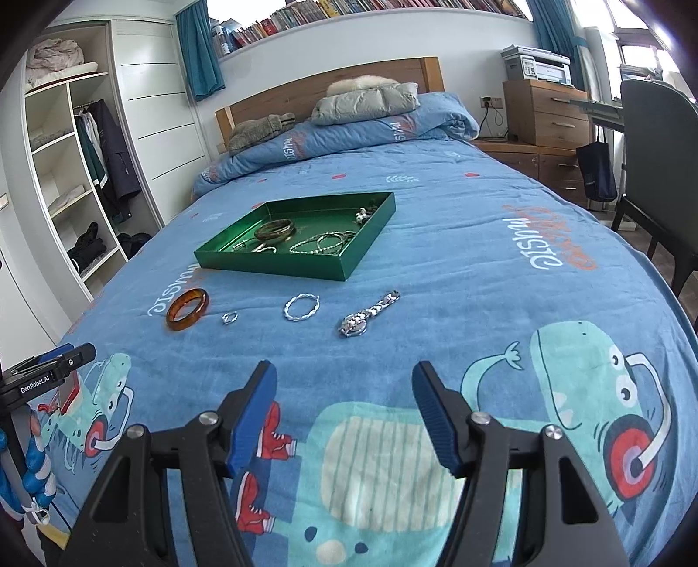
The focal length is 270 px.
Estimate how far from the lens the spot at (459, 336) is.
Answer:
It's roughly 0.21 m from the lens.
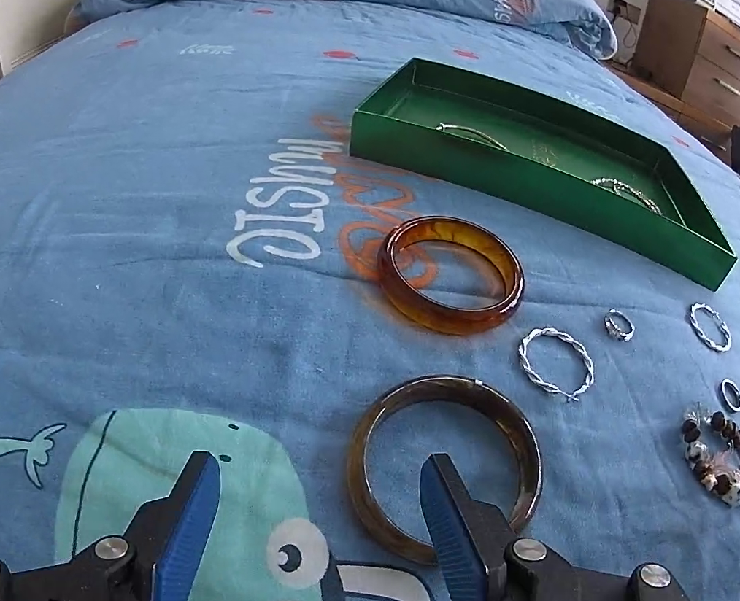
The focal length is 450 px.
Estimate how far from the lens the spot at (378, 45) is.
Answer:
It's roughly 0.60 m from the lens.
